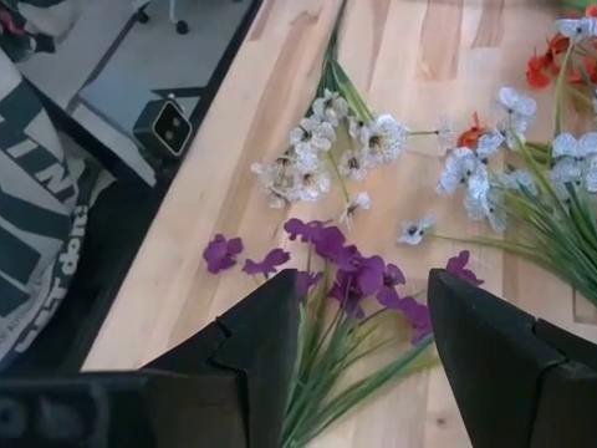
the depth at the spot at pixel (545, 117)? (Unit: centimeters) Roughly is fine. 33 cm
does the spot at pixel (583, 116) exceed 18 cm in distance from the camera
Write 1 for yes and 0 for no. 1
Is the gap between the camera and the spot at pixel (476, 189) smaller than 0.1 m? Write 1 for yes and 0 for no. 0
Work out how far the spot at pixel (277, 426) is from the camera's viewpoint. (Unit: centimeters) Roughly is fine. 9 cm
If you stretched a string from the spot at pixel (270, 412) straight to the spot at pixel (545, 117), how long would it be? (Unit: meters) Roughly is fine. 0.36 m
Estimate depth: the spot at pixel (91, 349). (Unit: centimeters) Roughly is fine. 36 cm
